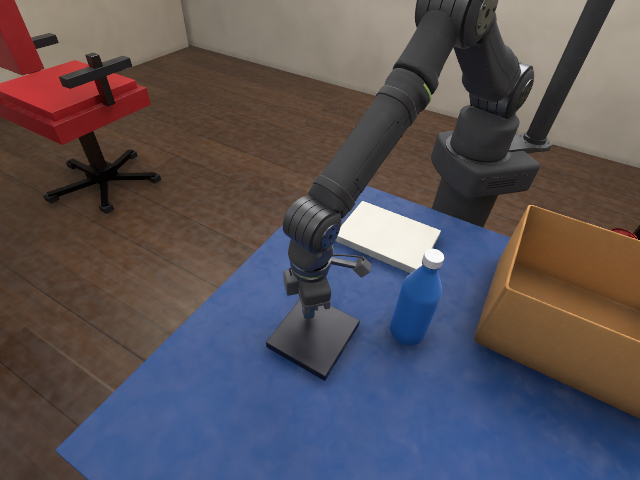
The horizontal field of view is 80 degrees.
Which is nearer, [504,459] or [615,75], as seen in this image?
[504,459]

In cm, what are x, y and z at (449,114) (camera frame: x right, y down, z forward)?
(104.5, -101.3, 309.5)

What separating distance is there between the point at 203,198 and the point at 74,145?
3.562ft

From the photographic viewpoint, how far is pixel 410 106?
1.881 ft

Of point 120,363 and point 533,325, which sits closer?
point 533,325

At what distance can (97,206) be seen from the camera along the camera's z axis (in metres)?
2.102

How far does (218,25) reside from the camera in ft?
12.175

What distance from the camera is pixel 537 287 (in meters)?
0.864

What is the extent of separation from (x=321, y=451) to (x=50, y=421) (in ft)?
3.860

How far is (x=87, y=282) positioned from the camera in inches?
67.84

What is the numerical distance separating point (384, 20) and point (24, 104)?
2.428 metres

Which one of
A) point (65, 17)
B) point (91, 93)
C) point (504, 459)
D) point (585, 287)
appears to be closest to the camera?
point (504, 459)

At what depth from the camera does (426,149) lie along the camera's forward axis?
2.706 m

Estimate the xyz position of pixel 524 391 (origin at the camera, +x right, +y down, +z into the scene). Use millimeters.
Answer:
(368, 273, 691)

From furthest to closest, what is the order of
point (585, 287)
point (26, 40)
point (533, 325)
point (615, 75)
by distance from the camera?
1. point (615, 75)
2. point (26, 40)
3. point (585, 287)
4. point (533, 325)

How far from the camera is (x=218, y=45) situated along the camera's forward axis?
12.636 feet

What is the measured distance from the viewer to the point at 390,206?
106.0 cm

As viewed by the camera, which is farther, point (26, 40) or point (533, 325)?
point (26, 40)

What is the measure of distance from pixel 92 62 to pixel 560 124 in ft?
9.538

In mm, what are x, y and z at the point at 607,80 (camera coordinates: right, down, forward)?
(1844, -1023, 2460)

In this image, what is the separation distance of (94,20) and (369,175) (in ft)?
11.701

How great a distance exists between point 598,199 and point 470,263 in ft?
6.591

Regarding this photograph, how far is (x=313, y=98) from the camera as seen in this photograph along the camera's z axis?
3.227 m
